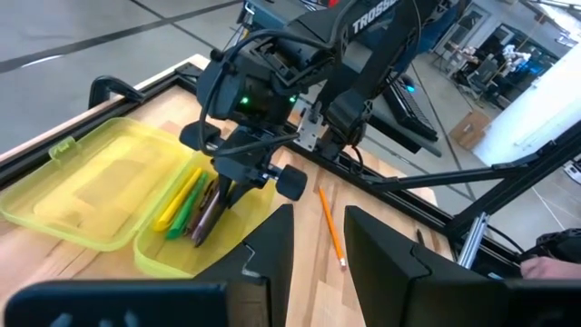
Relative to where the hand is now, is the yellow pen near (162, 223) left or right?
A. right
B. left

B

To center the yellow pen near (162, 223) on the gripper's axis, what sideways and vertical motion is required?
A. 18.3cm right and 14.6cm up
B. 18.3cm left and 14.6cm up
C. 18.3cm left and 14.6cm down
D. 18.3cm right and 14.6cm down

C

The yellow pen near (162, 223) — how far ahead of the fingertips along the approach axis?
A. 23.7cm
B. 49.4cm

A

